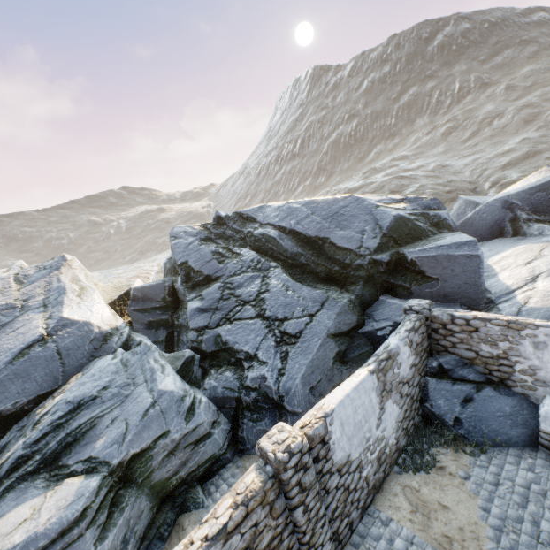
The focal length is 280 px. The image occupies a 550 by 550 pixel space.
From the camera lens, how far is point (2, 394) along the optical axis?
8958 mm

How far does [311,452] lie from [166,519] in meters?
4.99

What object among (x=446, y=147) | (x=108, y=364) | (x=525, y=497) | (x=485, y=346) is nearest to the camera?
(x=525, y=497)

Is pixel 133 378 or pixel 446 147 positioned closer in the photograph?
pixel 133 378

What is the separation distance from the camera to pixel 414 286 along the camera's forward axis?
1042 cm

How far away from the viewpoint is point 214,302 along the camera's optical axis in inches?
447

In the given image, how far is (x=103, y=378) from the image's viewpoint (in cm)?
900

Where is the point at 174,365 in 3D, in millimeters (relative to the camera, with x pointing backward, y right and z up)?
(-10100, -3574, -3234)

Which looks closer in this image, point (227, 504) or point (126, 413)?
point (227, 504)

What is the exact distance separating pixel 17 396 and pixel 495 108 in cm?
6733

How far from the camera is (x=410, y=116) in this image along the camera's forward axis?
64.9m

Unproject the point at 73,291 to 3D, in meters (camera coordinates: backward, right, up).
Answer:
(-12.93, -9.13, -0.75)

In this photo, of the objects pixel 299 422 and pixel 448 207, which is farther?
pixel 448 207

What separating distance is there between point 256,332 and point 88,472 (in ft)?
18.1

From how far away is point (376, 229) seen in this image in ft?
38.6

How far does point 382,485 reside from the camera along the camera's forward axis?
6890 millimetres

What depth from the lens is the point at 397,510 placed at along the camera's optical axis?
20.7ft

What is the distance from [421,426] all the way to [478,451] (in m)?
1.36

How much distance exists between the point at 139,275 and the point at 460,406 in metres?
77.4

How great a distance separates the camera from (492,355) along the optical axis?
7538 millimetres

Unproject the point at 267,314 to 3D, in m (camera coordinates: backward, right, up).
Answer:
(-10.06, -0.26, -1.40)

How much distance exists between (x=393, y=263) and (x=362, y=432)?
6603 millimetres

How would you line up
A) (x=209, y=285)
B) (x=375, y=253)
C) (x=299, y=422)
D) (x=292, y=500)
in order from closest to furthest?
(x=292, y=500) < (x=299, y=422) < (x=375, y=253) < (x=209, y=285)
